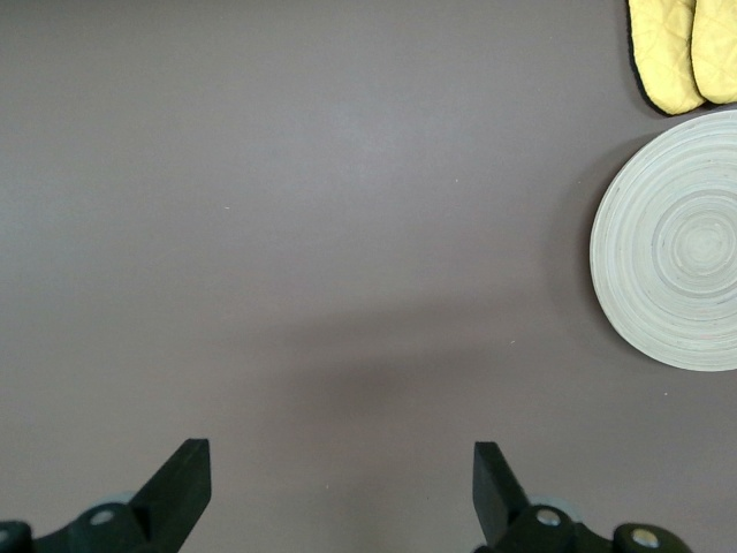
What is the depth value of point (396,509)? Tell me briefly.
The image puts point (396,509) at a depth of 600 mm.
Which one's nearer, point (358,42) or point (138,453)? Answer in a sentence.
From the camera's viewpoint, the closer of point (358,42) and point (138,453) is point (358,42).
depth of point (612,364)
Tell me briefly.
Looking through the camera, point (612,364) is about 564 mm away.
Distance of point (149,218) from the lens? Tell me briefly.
From the lens, point (149,218) is about 548 mm away.
